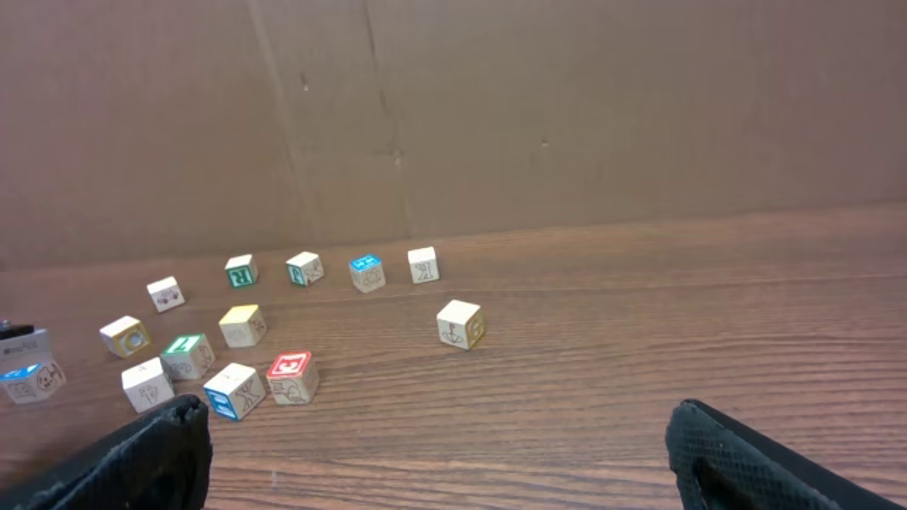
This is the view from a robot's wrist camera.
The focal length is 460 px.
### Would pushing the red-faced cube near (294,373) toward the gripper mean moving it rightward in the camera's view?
yes

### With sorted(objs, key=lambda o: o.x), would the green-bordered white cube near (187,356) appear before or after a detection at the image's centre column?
before

